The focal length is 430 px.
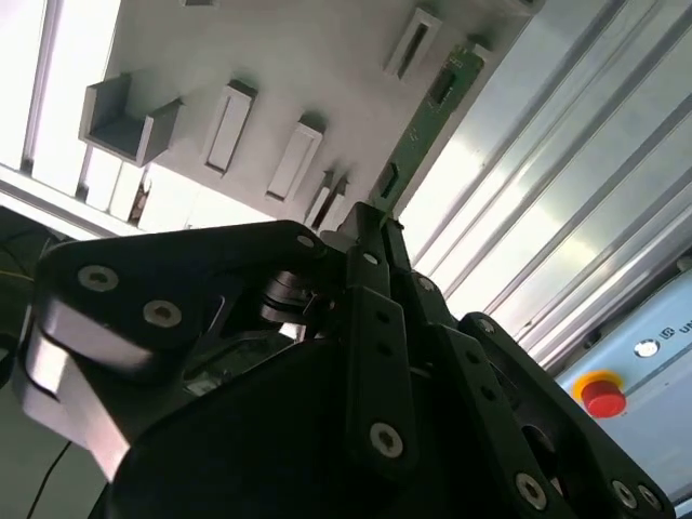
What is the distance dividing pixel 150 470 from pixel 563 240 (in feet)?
1.054

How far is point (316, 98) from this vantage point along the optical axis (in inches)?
10.29

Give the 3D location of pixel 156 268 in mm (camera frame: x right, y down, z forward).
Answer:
(-37, 2, 83)

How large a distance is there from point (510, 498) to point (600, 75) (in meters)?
0.272

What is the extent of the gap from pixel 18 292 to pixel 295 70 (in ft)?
5.123

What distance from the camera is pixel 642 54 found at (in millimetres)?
247

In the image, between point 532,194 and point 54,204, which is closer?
point 532,194

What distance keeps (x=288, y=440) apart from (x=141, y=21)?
0.265m

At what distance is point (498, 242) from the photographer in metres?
0.317

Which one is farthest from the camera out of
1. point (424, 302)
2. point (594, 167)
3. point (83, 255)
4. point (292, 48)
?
point (594, 167)

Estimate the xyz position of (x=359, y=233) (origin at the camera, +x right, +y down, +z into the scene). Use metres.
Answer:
(0.005, -0.008, 0.141)

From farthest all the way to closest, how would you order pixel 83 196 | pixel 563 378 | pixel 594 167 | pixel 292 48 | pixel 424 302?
pixel 563 378 → pixel 83 196 → pixel 594 167 → pixel 292 48 → pixel 424 302

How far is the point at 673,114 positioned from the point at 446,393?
27.9 centimetres

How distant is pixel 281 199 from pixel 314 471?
0.781 ft

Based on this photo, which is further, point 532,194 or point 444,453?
point 532,194

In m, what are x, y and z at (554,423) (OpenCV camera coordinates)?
(0.049, 0.039, 0.099)

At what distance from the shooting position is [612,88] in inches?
10.13

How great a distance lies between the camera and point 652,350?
0.319 metres

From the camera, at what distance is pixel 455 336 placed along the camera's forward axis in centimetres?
10.1

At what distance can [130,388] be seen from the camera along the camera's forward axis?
0.229ft

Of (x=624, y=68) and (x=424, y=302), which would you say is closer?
(x=424, y=302)

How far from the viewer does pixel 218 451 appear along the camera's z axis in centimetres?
6.0

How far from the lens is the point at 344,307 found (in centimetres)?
9.9
